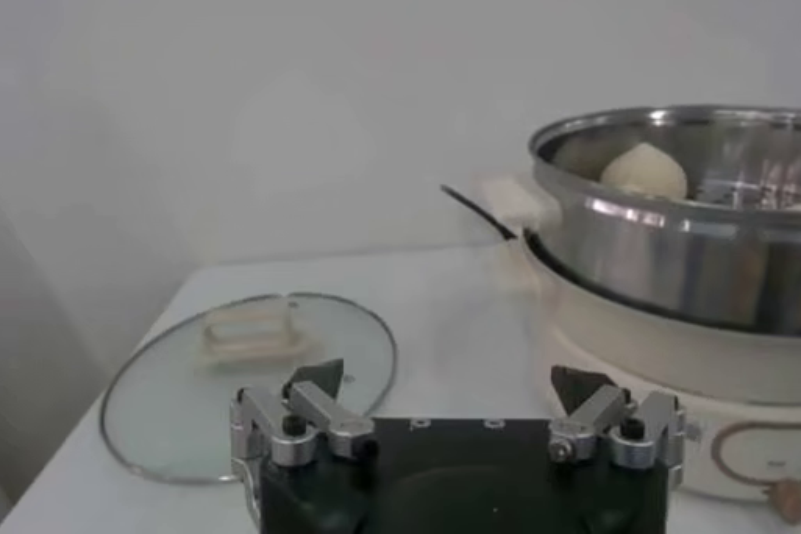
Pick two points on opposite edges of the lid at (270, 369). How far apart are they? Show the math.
Physical size ≈ 27.6 cm
Endpoints: (109, 450), (377, 316)
Size in pixels = sqrt((377 - 109)^2 + (450 - 316)^2) = 300 px
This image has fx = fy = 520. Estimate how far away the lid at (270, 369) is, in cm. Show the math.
Depth = focal length * physical size / size in pixels = 520 * 27.6 / 300 = 47.8 cm
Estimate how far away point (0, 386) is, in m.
0.799
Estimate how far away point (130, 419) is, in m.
0.453
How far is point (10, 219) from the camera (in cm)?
68.5
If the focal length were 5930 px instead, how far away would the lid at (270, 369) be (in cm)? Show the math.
Depth = focal length * physical size / size in pixels = 5930 * 27.6 / 300 = 545.6 cm
